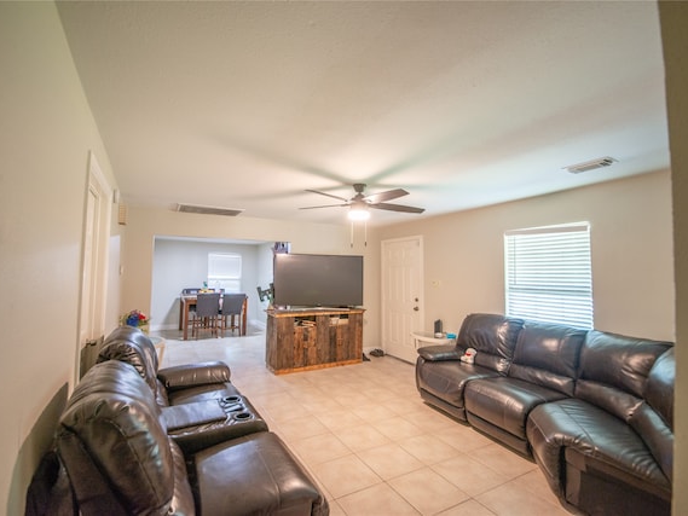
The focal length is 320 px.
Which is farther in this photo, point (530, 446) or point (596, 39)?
point (530, 446)

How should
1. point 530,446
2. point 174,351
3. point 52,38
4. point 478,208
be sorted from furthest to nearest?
point 174,351, point 478,208, point 530,446, point 52,38

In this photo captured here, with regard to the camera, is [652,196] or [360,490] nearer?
[360,490]

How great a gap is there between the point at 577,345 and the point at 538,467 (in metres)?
1.13

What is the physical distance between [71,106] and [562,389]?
3.89m

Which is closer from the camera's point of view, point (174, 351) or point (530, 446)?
point (530, 446)

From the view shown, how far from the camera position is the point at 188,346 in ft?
20.5

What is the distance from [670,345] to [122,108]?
3.98 m

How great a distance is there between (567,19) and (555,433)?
2.30m

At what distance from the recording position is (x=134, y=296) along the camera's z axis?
14.1 feet

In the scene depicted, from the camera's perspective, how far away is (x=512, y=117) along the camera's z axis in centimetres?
191

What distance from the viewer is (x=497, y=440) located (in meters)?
2.87

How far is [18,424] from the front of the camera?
0.96 m

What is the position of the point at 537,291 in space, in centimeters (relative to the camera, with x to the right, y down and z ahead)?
(222, 39, 383)

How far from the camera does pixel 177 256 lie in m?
8.15

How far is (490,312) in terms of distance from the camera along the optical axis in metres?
4.26

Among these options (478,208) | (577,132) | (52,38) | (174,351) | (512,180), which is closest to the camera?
(52,38)

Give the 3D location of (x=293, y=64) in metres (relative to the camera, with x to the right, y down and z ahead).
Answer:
(-0.23, -0.85, 1.42)

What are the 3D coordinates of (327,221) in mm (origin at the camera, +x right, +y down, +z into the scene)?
(-303, -626, 5566)

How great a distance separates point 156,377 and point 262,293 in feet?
12.7

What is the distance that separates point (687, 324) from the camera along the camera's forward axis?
23.5 inches

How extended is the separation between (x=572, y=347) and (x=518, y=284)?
1.13 meters

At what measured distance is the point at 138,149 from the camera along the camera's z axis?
2.35 meters
